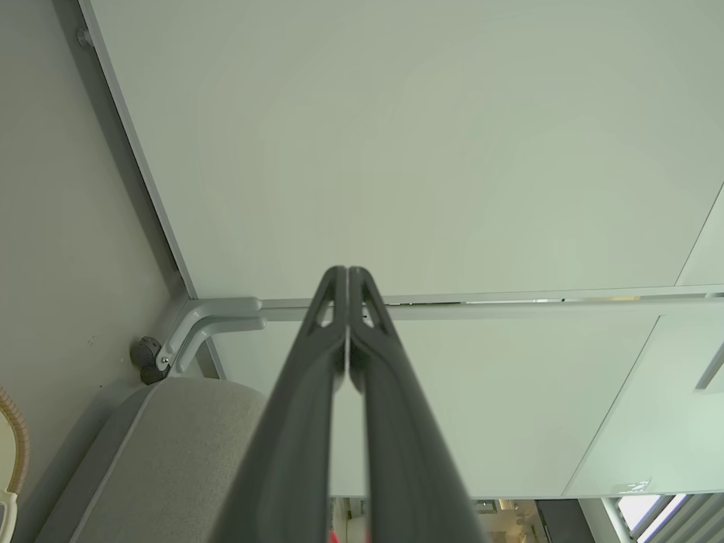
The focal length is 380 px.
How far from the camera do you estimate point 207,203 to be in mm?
777

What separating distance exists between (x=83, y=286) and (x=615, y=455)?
1652 mm

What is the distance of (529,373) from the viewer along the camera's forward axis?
43.04 inches

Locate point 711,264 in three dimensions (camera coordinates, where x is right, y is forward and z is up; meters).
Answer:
(0.777, 0.866, 0.016)

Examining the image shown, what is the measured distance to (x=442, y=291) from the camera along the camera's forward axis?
36.27 inches

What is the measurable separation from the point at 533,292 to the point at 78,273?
0.954 m

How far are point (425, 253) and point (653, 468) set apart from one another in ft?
4.233

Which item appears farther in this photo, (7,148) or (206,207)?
(206,207)

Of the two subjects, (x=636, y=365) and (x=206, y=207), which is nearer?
(x=206, y=207)

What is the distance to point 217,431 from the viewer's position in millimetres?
609

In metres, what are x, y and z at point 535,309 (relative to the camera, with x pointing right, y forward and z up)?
(0.421, 0.952, -0.092)

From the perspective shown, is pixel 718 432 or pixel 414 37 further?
pixel 718 432

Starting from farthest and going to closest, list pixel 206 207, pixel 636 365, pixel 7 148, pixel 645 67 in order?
pixel 636 365
pixel 206 207
pixel 645 67
pixel 7 148

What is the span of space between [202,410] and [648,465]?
1.564 meters

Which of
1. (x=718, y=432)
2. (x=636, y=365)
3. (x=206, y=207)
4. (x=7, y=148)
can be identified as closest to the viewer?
(x=7, y=148)

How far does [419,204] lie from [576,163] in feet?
0.973

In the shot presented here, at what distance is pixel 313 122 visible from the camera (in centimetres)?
67.8

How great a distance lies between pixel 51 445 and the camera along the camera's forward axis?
1.874 feet

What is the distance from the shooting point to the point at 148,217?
2.772 ft

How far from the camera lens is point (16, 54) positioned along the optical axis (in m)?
0.508

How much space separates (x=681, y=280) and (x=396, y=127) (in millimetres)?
754

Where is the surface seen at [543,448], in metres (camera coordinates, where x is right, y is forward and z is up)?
(0.607, 1.317, -0.592)

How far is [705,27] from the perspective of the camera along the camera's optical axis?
0.582 meters
